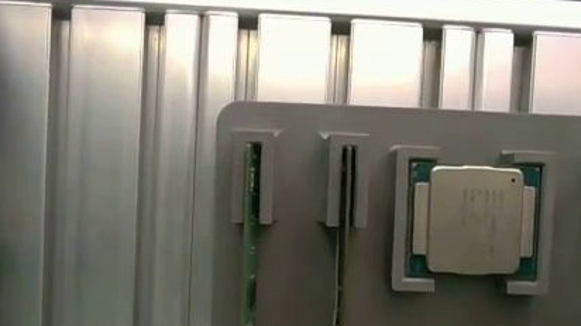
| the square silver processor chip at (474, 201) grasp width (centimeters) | 3.7 |
